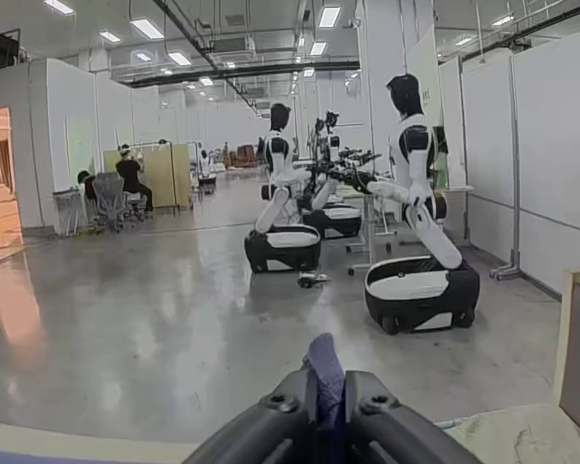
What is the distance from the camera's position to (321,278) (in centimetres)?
361.6

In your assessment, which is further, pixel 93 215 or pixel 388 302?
pixel 93 215

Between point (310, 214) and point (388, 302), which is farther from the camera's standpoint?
point (310, 214)

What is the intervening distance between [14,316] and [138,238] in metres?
3.003

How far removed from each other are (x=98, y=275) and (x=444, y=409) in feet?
12.812

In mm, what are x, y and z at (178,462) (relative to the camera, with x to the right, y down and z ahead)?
(-286, 574, 924)

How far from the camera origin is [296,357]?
2.379 meters

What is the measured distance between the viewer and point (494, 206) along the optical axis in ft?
11.336

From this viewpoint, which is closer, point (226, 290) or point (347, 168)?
point (347, 168)

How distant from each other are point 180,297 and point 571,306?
10.578 feet

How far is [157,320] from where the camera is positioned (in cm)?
310.2

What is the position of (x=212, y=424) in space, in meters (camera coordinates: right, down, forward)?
(-0.376, 0.906, 1.817)

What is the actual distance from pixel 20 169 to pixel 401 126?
6.968 metres

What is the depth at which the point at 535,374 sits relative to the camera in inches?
70.98

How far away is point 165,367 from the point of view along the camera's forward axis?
2377 millimetres

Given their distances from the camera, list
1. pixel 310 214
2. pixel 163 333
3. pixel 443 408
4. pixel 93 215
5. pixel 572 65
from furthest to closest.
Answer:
pixel 93 215, pixel 310 214, pixel 163 333, pixel 572 65, pixel 443 408

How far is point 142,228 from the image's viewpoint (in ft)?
22.686

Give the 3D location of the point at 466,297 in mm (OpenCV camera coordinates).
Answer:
(1071, 411, 2375)

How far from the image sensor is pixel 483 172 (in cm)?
360.5

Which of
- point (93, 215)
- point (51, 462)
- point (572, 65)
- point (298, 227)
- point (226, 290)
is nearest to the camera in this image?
point (51, 462)

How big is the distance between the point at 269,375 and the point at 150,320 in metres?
1.335

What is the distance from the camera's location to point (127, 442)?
3.270ft

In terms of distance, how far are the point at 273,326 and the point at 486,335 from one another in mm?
1414
